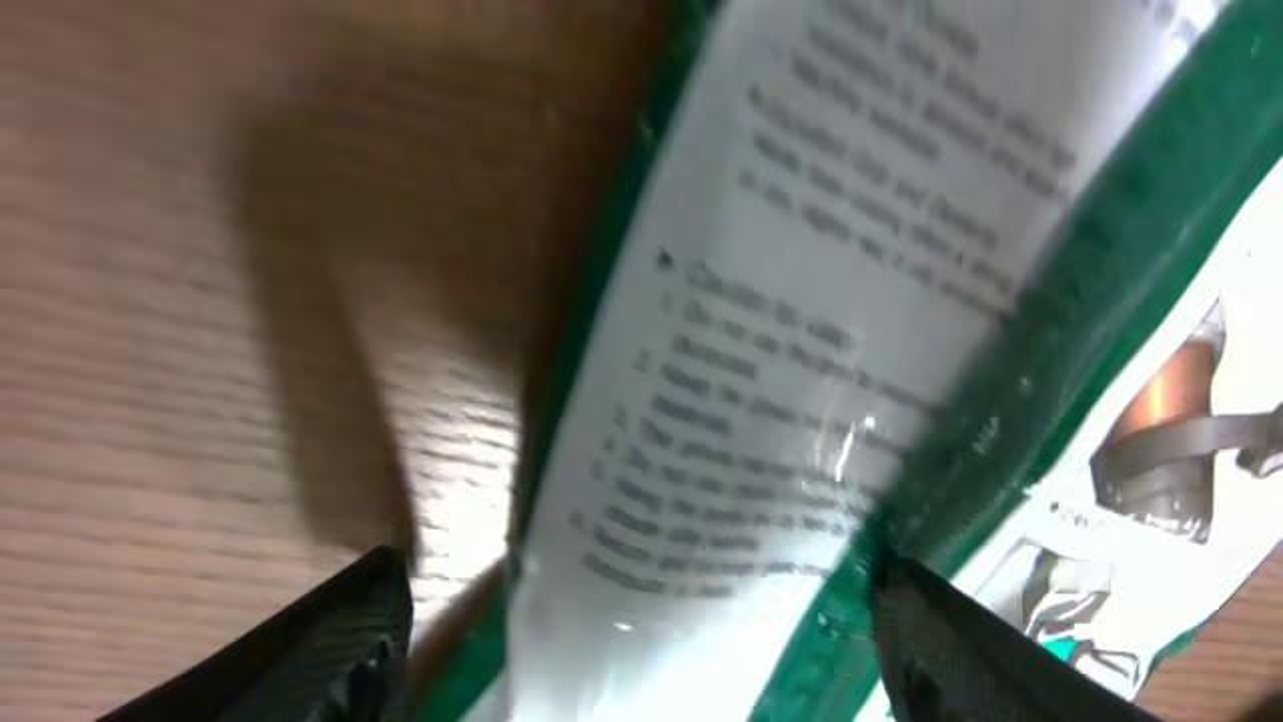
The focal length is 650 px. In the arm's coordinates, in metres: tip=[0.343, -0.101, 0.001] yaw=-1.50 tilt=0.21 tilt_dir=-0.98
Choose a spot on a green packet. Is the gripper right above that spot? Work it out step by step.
Green packet: at (911, 263)
Going straight down, the gripper lands at: (639, 592)
Gap right in the image ≈ 0.033 m
Gap up in the image ≈ 0.049 m
Image right, in the arm's axes = (cos(yaw), sin(yaw)) = (cos(-1.50), sin(-1.50)) = (0.071, -0.997)
Image up, in the arm's axes = (-sin(yaw), cos(yaw)) = (0.997, 0.071)
Move = gap right × image right + gap up × image up = 0.033 × (0.071, -0.997) + 0.049 × (0.997, 0.071) = (0.051, -0.029) m
Target = tip + move = (0.343, -0.101) + (0.051, -0.029) = (0.394, -0.130) m
Length of the move = √(0.051² + (-0.029)²) = 0.059 m
Lined up (within 0.02 m)? 0.059 ≥ 0.02, so no
